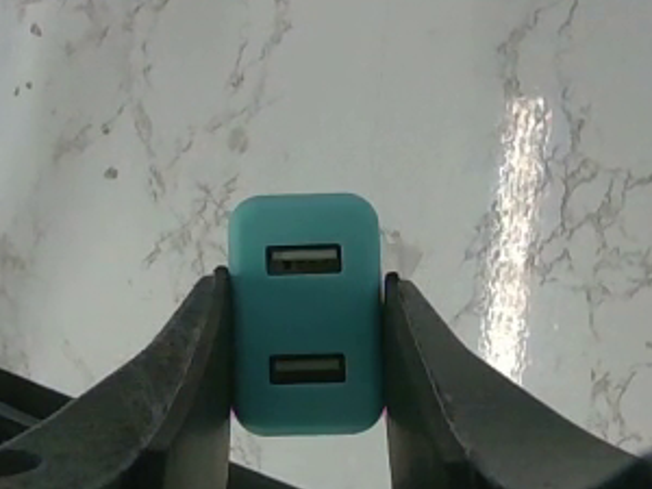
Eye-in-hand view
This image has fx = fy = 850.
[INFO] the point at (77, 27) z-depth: 481 mm
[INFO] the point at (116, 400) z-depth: 93 mm
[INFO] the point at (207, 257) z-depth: 448 mm
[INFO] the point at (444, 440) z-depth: 81 mm
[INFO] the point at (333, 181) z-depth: 401 mm
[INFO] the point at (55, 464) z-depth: 74 mm
